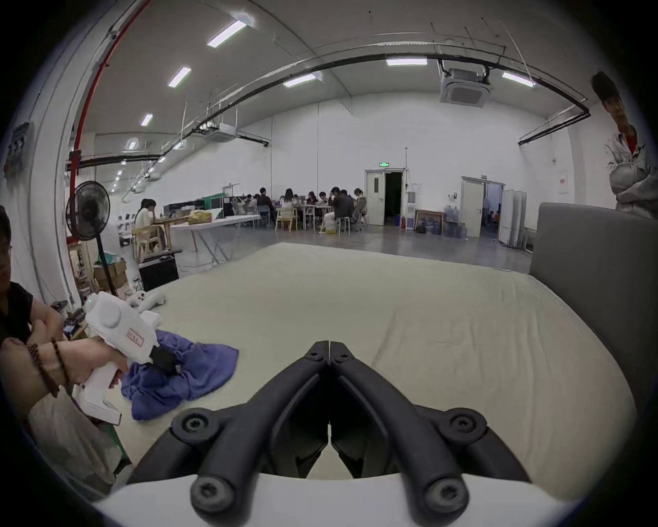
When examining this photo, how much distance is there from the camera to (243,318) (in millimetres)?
556

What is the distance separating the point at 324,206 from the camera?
501.7 centimetres

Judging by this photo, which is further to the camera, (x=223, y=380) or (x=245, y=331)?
(x=245, y=331)

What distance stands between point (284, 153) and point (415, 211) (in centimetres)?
612.8

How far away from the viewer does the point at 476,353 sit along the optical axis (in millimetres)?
372

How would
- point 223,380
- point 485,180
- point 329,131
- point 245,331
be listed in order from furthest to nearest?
point 329,131
point 485,180
point 245,331
point 223,380

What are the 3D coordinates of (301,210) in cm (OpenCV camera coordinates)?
(-85.4, -170.0, 598.5)

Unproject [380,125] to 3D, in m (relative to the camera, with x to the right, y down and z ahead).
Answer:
(1.944, -5.159, 5.929)

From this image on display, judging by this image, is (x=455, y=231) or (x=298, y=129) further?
(x=298, y=129)

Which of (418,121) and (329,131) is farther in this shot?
(329,131)

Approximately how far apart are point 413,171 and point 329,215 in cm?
383.9

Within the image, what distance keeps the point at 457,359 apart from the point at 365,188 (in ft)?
24.059

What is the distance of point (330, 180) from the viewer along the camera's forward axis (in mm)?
7378

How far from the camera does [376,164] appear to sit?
6.499 metres

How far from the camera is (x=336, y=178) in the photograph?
23.836 feet

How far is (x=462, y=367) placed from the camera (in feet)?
1.124

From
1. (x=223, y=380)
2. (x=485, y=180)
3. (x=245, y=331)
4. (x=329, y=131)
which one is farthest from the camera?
(x=329, y=131)

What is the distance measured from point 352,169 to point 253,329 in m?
7.534

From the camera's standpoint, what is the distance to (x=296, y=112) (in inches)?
272.32

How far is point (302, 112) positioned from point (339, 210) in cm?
579.4

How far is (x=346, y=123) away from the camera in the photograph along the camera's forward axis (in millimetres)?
6374

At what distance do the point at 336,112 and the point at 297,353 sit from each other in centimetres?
868.0

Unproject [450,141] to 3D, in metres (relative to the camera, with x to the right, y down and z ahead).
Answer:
(4.314, -4.311, 5.126)
